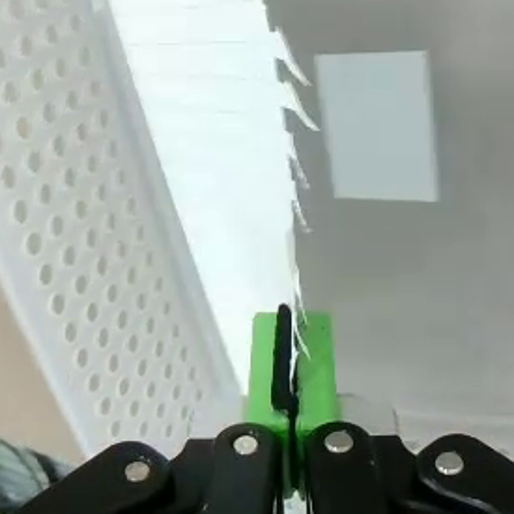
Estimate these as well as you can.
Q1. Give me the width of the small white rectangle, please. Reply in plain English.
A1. About 3.5 centimetres, judging by the image.

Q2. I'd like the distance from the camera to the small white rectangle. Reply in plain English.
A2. Roughly 20.7 centimetres.

